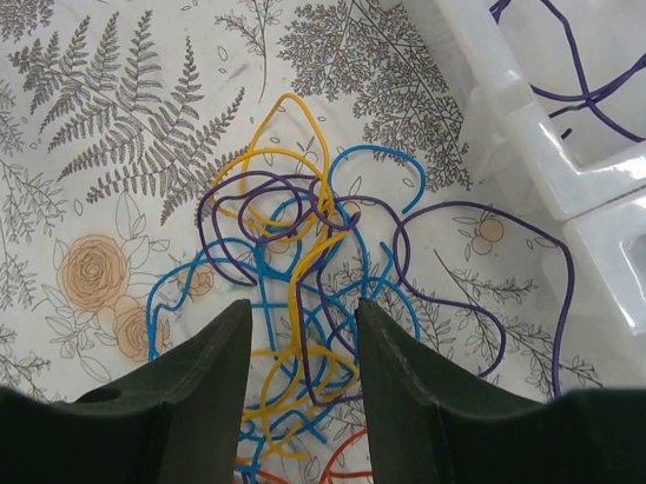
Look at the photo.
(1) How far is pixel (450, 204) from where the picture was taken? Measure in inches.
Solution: 8.0
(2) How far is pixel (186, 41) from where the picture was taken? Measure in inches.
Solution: 9.3
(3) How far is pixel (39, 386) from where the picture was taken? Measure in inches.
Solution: 9.1
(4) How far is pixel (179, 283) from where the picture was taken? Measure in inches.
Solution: 8.8
